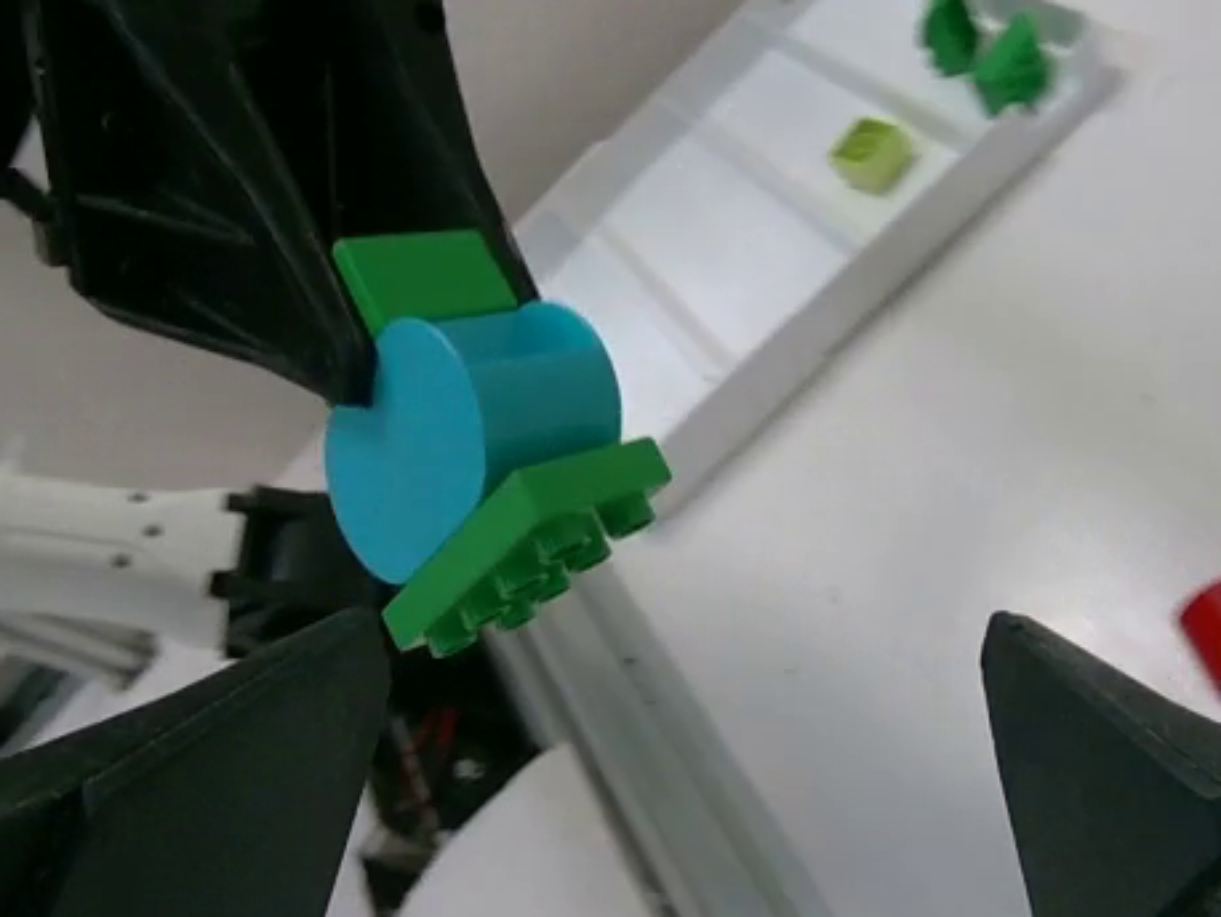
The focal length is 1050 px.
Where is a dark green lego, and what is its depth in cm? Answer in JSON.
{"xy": [1014, 70], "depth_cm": 53.6}
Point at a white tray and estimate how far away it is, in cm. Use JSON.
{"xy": [707, 235], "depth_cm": 65.7}
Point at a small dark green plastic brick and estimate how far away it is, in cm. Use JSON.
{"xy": [398, 275], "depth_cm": 19.5}
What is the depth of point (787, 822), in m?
0.44
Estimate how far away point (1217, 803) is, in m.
0.08
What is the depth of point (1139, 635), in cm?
39.7
